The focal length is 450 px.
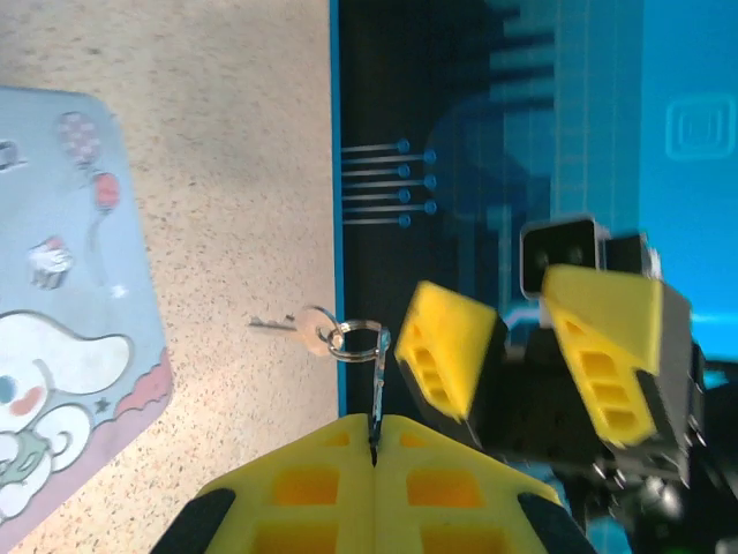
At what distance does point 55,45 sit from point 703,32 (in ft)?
2.29

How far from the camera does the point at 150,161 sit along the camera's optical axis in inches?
11.28

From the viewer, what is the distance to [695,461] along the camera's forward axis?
232 millimetres

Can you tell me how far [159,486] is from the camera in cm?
29.5

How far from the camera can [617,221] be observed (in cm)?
60.2

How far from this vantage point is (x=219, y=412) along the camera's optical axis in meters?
0.36

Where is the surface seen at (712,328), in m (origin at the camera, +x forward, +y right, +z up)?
(0.582, 0.450, -0.068)

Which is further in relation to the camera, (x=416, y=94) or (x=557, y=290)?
(x=416, y=94)

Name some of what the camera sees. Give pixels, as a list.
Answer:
- split ring (352, 338)

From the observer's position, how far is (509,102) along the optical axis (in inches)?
24.77

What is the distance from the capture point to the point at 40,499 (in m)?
0.14

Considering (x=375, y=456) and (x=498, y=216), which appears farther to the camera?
(x=498, y=216)

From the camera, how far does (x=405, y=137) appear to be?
67.0 centimetres

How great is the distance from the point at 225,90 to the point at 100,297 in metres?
0.27

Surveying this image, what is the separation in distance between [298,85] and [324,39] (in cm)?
13.3

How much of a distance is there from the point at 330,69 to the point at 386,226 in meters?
0.23

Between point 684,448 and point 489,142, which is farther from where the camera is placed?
point 489,142

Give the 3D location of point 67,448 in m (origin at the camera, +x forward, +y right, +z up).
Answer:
(0.147, -0.100, -0.057)
